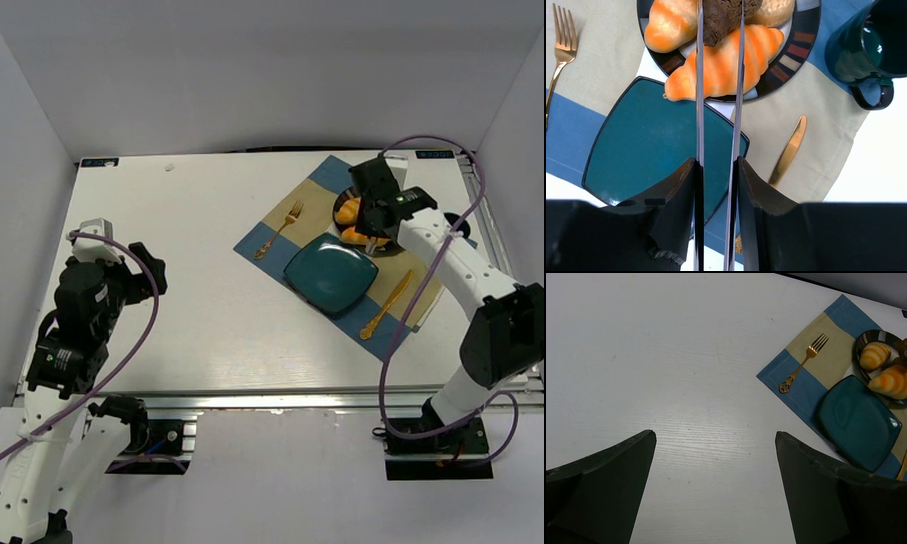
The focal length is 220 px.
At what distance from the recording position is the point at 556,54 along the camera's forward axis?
0.285m

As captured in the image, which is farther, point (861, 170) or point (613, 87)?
point (861, 170)

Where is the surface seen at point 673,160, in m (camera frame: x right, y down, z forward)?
(-0.072, 0.029, 0.299)

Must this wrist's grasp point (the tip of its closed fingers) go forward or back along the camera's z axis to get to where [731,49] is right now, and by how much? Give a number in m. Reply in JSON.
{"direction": "forward", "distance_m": 0.088}

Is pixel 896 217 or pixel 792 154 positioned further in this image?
pixel 792 154

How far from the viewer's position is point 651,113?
0.286 m

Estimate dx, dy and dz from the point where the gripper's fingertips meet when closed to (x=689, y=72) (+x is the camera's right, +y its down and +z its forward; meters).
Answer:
(-0.035, -0.090, 0.094)

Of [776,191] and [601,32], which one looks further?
[601,32]

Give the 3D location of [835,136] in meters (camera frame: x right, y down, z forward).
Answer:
(0.157, -0.004, 0.315)

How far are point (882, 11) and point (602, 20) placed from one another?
1.120ft

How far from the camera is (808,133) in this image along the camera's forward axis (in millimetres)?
315

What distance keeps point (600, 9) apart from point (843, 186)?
0.415 meters

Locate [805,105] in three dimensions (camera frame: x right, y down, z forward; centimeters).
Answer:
(11.1, -4.7, 30.9)

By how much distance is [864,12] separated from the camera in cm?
22.2

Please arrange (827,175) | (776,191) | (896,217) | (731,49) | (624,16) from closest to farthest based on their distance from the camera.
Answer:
(896,217) → (776,191) → (731,49) → (624,16) → (827,175)

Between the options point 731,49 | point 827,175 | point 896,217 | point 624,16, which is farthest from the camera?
point 827,175

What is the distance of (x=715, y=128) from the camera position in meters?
0.291

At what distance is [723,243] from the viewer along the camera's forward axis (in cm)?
33.6

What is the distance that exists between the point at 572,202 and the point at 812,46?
0.305m

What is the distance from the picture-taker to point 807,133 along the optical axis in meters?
0.315

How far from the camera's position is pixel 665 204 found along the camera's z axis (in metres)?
0.072

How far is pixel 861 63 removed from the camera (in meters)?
0.240

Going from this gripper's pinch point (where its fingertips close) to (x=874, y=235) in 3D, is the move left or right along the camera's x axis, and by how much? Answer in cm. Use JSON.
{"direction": "right", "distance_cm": 2.7}

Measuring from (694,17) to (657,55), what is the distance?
6.4cm

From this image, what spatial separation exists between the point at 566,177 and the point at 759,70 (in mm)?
304

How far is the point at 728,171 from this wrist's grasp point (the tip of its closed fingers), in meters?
0.155

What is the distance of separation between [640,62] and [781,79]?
7.29 inches
